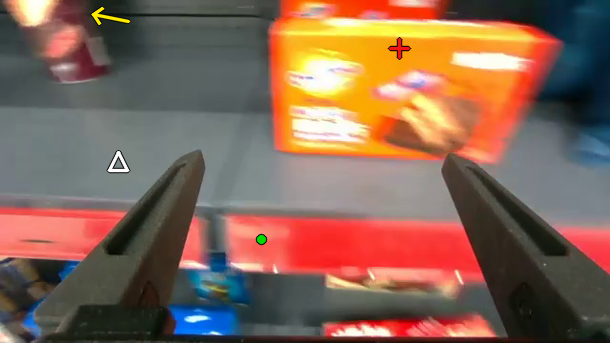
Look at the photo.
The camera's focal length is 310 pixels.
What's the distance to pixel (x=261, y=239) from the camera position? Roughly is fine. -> 233 millimetres
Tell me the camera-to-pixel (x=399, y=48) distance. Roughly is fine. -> 222 millimetres
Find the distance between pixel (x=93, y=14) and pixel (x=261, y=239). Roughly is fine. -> 425 millimetres
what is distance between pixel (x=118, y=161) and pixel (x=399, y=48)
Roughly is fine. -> 249 millimetres
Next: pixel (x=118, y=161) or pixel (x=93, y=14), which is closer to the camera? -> pixel (x=118, y=161)
